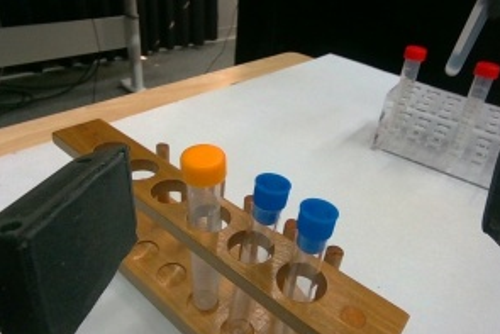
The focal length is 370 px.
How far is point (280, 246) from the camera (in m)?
0.18
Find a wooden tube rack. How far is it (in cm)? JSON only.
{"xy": [350, 321], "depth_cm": 15.1}
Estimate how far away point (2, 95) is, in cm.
177.2
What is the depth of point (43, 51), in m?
1.56
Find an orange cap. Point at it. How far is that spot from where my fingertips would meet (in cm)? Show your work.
Where the fingertips would meet: at (305, 172), depth ≈ 11.4 cm
Orange cap: at (204, 161), depth ≈ 16.6 cm
Forward = object depth − fingertip depth = 16.6 − 11.4 = 5.2 cm
Right of the fingertips ≈ -4.1 cm
Down from the fingertips ≈ -0.1 cm
Straight-line distance = √(forward² + right² + down²) = √(5.2² + (-4.1)² + (-0.1)²) = 6.6 cm
